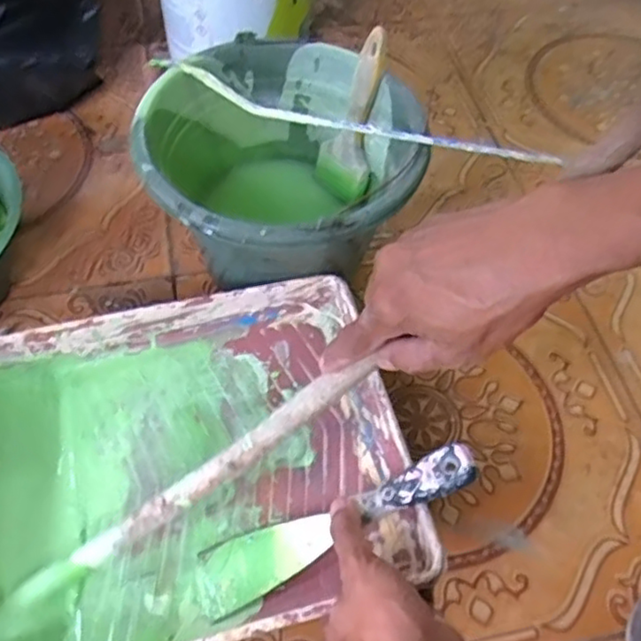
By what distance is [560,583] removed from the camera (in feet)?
1.72

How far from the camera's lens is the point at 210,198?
27.57 inches

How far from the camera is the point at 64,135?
796 mm

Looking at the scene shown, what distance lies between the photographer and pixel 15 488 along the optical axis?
534 mm

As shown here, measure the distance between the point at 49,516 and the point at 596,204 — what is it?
0.45m

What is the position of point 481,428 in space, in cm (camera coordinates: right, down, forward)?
(14.5, 9.7, 59.8)

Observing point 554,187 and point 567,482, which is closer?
point 554,187

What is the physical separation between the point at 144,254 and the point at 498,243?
18.41 inches

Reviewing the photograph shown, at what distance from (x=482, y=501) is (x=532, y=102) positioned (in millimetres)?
548

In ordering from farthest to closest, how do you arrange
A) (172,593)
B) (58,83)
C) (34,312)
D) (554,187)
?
(58,83) → (34,312) → (172,593) → (554,187)

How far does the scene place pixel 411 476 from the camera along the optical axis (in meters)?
0.44

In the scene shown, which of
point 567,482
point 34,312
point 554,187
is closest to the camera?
point 554,187

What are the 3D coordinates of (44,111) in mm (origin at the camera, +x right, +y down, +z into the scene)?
(-332, -252, 796)

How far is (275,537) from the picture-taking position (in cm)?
46.0

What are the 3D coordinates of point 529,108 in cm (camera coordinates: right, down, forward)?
(27.0, -27.4, 85.3)

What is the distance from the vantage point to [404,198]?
1.738 ft

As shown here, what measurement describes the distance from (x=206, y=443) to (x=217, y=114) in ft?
1.06

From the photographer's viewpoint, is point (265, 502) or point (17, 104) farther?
point (17, 104)

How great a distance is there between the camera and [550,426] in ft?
1.96

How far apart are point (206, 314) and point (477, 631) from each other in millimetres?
333

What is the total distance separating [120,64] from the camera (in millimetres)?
870

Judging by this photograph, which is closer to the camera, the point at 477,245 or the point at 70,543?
the point at 477,245

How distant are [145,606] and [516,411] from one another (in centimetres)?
35.5
